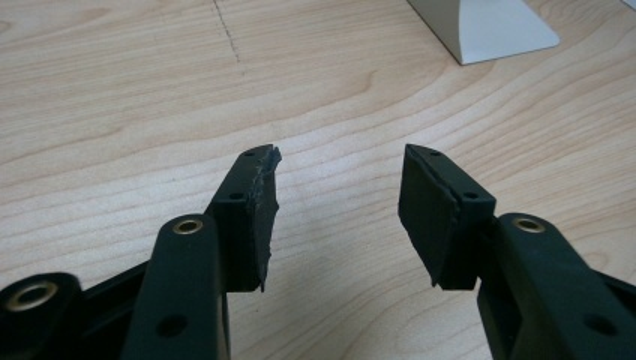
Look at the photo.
Query: So how far away from us is the surface at [282, 177] in this picture?
Options: 15.3 centimeters | 3.0 centimeters | 5.2 centimeters | 8.9 centimeters
Result: 15.3 centimeters
Query: depth of the counter @ [113, 113]
Options: 26.5 centimeters | 16.2 centimeters
Result: 16.2 centimeters
Query: Need depth of the bookend rack @ [488, 30] from the camera.
Options: 21.9 centimeters | 44.8 centimeters
Result: 21.9 centimeters
Query: Please compute the straight-line distance between the bookend rack @ [488, 30] and the counter @ [113, 113].
Options: 35.8 centimeters | 23.5 centimeters | 15.4 centimeters | 54.6 centimeters
Result: 23.5 centimeters
Query: Is the surface at [356, 179] less than 34 centimeters away from where the picture was taken?
Options: No | Yes
Result: Yes
Query: Hey, which is nearer the camera, the surface at [398, 96] or the surface at [419, 153]?
Options: the surface at [398, 96] | the surface at [419, 153]
Result: the surface at [419, 153]
Query: I'd like the distance from the camera to the surface at [32, 71].
Options: 9.2 centimeters | 5.0 centimeters | 17.0 centimeters
Result: 17.0 centimeters
Query: For the surface at [333, 89] and the surface at [275, 257], which is farther from the camera?
Options: the surface at [333, 89] | the surface at [275, 257]
Result: the surface at [333, 89]
